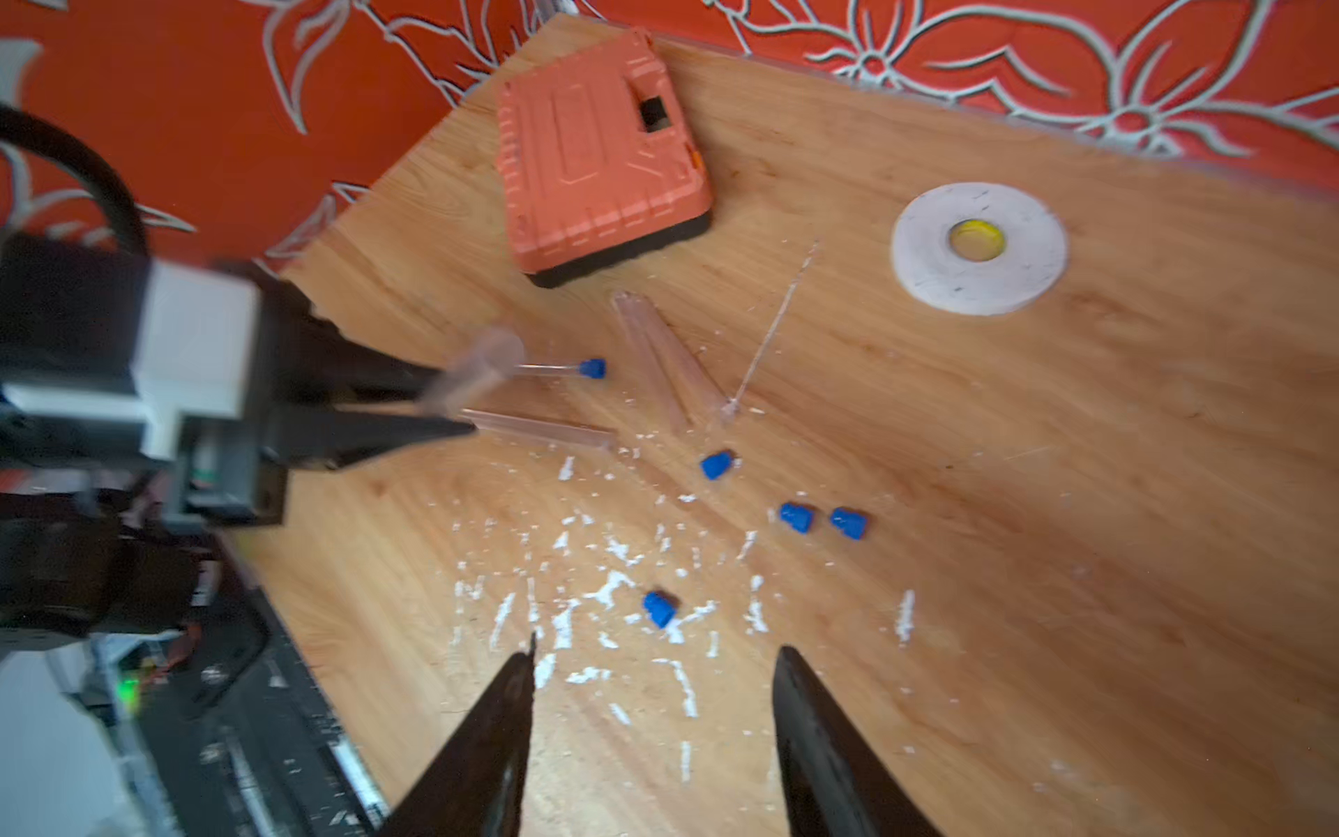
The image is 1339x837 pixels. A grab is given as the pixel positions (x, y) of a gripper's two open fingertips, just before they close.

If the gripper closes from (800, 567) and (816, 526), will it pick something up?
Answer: No

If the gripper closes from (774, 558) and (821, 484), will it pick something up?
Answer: Yes

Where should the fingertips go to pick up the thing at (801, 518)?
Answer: [[770, 502], [819, 537]]

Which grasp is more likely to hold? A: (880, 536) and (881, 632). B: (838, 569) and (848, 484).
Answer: B

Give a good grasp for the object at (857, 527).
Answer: [[845, 551], [849, 503]]

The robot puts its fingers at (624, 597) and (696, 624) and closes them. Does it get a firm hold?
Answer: Yes

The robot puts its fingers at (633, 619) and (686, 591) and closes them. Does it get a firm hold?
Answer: Yes

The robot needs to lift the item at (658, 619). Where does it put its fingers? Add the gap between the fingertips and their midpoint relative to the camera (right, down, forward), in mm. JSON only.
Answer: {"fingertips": [[640, 632], [676, 586]], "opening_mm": 37, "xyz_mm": [2, 127, 319]}

